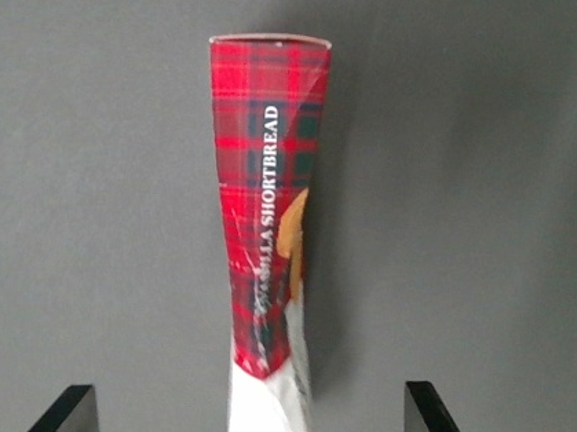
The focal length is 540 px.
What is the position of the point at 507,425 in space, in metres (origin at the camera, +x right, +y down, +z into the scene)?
(0.145, 0.139, 0.352)

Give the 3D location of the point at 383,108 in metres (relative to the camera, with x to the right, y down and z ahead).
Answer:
(0.051, -0.059, 0.290)

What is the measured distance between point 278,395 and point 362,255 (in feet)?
0.414

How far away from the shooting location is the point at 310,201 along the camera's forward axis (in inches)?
11.77

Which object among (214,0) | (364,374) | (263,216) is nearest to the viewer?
(263,216)

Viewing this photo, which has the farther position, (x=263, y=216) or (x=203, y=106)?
(x=203, y=106)

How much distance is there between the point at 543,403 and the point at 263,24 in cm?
29.7

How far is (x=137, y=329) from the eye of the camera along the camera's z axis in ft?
1.010

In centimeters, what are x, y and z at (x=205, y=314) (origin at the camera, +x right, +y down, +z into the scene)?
(-4.8, 5.7, 31.0)

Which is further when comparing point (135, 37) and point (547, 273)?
point (547, 273)

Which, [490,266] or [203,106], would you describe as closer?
[203,106]

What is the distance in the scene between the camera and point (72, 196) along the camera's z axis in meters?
0.285

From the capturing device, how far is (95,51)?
0.268 meters

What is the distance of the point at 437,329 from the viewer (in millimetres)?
328

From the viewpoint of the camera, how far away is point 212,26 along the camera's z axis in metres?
0.271

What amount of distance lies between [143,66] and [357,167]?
0.409 feet

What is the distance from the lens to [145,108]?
277mm

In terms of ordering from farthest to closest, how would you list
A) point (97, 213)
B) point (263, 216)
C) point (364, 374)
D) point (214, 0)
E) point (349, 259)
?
point (364, 374) > point (349, 259) > point (97, 213) > point (214, 0) > point (263, 216)

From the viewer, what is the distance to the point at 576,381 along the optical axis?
1.143 ft

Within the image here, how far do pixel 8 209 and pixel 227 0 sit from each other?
15.9 centimetres

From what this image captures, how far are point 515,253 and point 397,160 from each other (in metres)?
0.096

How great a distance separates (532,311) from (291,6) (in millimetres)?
232

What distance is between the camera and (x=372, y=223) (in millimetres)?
306
